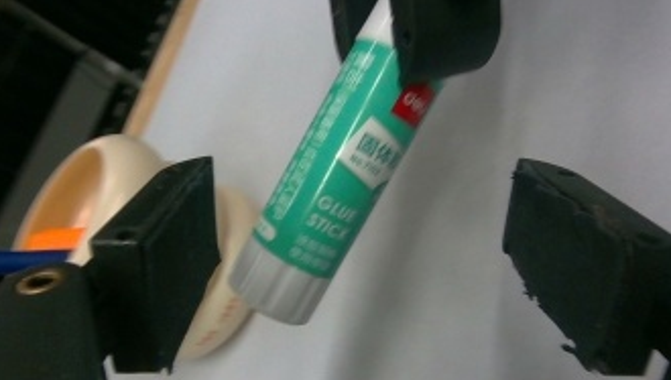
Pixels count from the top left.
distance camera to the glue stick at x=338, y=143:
0.106 m.
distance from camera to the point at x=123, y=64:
2.120 m.
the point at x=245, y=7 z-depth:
0.403 m.
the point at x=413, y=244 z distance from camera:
0.203 m.
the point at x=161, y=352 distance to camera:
0.075 m.
